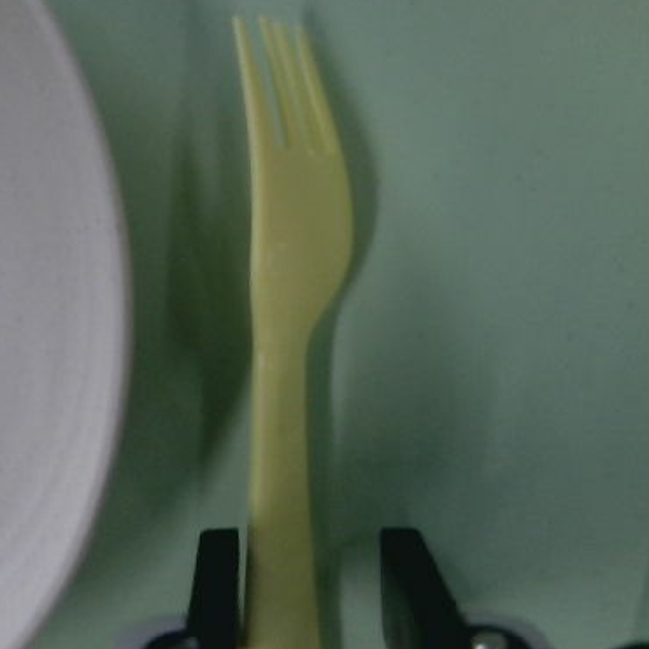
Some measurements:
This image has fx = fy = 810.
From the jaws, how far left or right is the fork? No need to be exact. Left: 3 mm
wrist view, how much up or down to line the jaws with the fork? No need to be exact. Up: 80 mm
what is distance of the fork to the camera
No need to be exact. Roughly 148 mm
